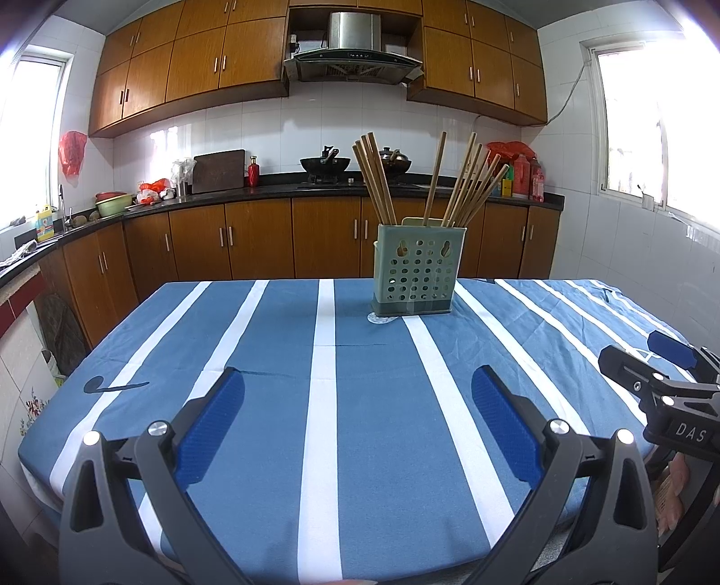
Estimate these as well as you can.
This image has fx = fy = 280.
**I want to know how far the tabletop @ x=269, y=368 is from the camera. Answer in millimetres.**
299 millimetres.

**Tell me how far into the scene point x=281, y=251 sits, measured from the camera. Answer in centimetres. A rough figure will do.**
148 centimetres.

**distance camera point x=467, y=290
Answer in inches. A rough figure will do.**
21 inches.

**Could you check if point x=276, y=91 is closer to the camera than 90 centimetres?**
No.

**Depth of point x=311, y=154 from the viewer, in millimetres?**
1783 millimetres.

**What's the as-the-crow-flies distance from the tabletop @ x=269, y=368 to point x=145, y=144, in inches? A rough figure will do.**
94 inches.

